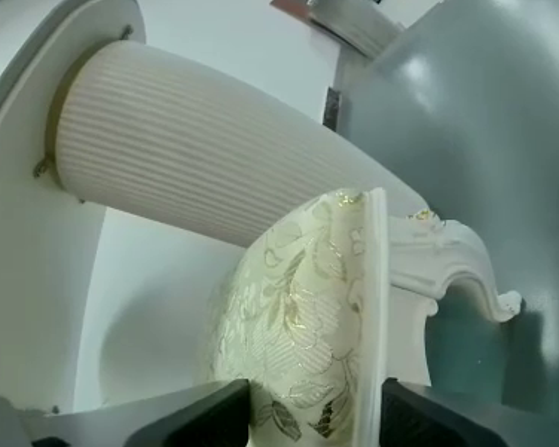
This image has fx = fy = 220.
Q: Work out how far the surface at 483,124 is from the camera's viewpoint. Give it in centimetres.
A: 42.2 cm
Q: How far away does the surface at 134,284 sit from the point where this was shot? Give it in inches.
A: 25.3 in
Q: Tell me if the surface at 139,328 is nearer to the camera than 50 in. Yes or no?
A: yes
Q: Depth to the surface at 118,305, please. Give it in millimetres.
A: 603 mm
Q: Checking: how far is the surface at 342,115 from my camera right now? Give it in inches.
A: 48.6 in
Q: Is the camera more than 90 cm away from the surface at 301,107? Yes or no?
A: yes
